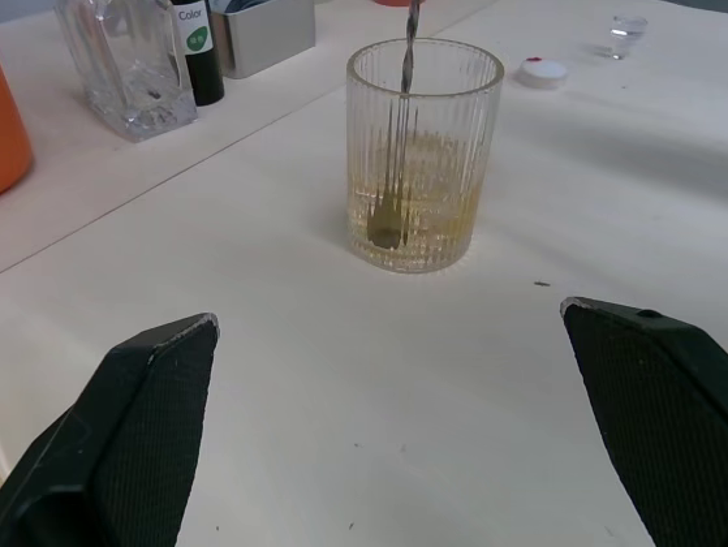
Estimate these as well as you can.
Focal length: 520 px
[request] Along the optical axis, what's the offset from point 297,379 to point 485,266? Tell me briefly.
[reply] Around 5.3 centimeters, I think.
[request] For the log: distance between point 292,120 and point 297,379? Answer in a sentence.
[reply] It comes to 24.1 centimeters.
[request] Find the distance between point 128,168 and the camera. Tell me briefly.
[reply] Somewhere near 34.3 centimeters.
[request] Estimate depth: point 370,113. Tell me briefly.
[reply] 21.9 centimeters.
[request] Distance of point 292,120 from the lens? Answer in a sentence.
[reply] Point 292,120 sits about 39.2 centimeters away.
